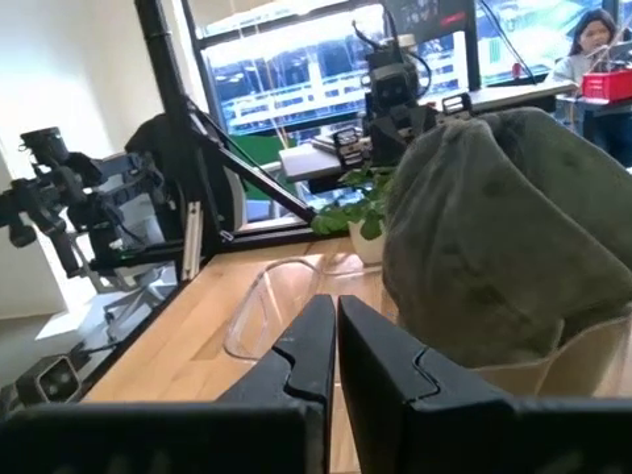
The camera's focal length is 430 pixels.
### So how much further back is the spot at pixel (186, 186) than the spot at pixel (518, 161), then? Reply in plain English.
About 570 mm further away.

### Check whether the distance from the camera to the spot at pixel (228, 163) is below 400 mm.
No

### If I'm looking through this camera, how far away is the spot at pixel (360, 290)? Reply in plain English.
The spot at pixel (360, 290) sits about 572 mm away.

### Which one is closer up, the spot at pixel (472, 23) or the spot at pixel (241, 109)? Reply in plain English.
The spot at pixel (472, 23) is nearer the lens.

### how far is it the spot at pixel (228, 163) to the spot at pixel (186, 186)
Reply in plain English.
Close to 96 mm.

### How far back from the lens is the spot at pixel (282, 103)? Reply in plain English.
Roughly 3880 mm.

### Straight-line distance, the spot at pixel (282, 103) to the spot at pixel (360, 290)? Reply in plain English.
Estimated: 3569 mm.

